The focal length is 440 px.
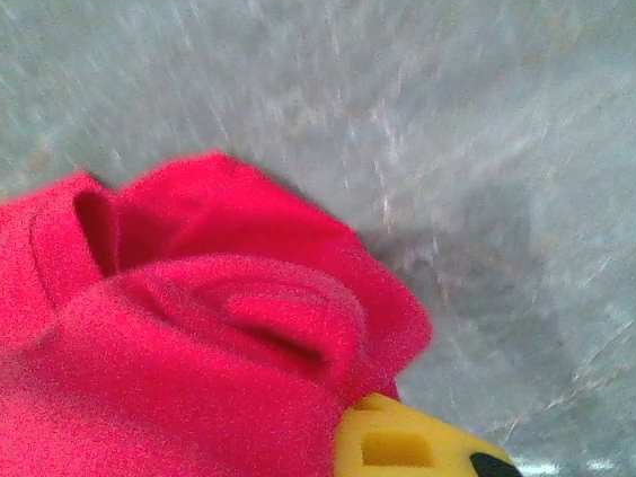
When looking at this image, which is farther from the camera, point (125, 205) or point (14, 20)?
point (14, 20)

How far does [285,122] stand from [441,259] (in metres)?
0.110

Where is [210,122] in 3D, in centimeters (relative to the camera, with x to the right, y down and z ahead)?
(-6.2, -6.7, 25.6)

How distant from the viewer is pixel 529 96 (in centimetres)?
19.4

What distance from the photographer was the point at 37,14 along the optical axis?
0.301 meters

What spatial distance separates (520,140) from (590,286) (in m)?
0.072

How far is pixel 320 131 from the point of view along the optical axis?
231 millimetres

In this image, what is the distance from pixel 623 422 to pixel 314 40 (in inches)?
9.16

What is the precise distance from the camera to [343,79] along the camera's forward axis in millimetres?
225

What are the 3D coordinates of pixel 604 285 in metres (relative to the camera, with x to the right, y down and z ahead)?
(0.125, 0.021, 0.187)

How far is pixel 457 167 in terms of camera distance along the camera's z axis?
0.680 feet

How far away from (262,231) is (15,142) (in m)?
0.214

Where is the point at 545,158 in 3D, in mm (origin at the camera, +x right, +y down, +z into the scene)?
(101, -36, 193)

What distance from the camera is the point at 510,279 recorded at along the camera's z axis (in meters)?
0.202

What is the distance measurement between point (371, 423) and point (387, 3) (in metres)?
0.205

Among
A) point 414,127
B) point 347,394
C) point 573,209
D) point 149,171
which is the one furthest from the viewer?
point 149,171

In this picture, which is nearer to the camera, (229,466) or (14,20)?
(229,466)

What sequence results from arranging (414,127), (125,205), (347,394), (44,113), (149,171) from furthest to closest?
(44,113)
(149,171)
(125,205)
(414,127)
(347,394)

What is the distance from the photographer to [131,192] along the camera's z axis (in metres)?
0.258

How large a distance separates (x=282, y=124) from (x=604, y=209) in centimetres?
16.0

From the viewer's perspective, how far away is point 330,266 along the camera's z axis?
212 millimetres

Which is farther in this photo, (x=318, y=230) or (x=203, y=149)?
(x=203, y=149)

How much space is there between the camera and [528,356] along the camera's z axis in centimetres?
20.1
